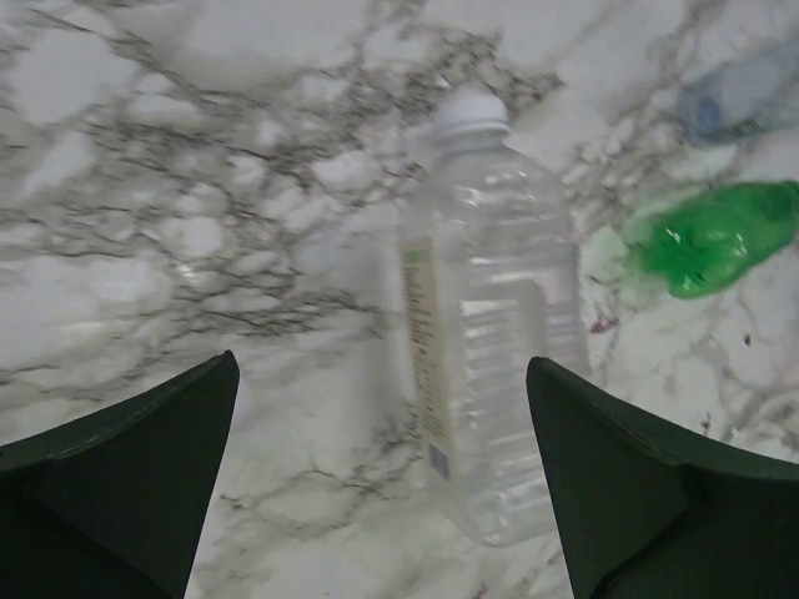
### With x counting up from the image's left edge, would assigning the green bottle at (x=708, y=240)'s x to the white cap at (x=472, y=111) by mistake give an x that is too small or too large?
Too large

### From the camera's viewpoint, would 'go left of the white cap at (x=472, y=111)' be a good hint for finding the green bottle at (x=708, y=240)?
No

